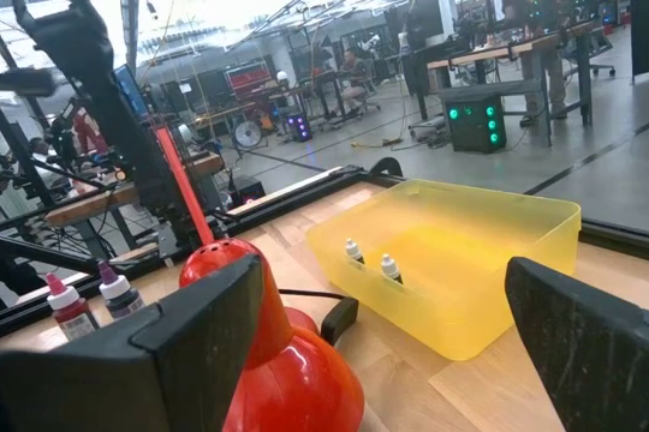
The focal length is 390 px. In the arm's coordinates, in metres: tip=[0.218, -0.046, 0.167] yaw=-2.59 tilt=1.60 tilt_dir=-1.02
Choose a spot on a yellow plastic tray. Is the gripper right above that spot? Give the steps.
Yellow plastic tray: pixel (451, 228)
Where the gripper would land: below the image
Gap right in the image: about 0.076 m
Gap up in the image: about 0.384 m
Image right, in the arm's axes = (cos(yaw), sin(yaw)) = (cos(-2.59), sin(-2.59)) = (-0.852, -0.524)
Image up, in the arm's axes = (-sin(yaw), cos(yaw)) = (0.524, -0.852)
Move = gap right * image right + gap up * image up = 0.076 * (-0.852, -0.524) + 0.384 * (0.524, -0.852) = (0.136, -0.367) m
Goal = tip + move = (0.218, -0.046) + (0.136, -0.367) = (0.354, -0.413) m
Length of the move = sqrt(0.136^2 + (-0.367)^2) = 0.391 m
Lined up (within 0.02 m)? 0.391 >= 0.02, so no
